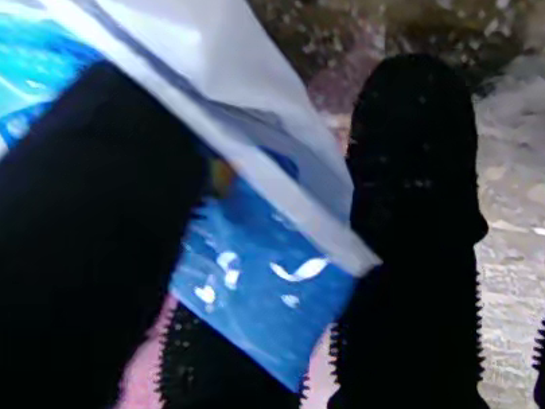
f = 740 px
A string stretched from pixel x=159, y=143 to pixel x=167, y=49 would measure 1 cm.
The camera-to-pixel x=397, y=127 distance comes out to 9 cm.
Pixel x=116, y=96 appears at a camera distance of 9 cm.
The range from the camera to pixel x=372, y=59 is 10 cm.
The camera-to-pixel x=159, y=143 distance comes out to 8 cm.
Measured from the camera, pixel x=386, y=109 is 9 cm away.
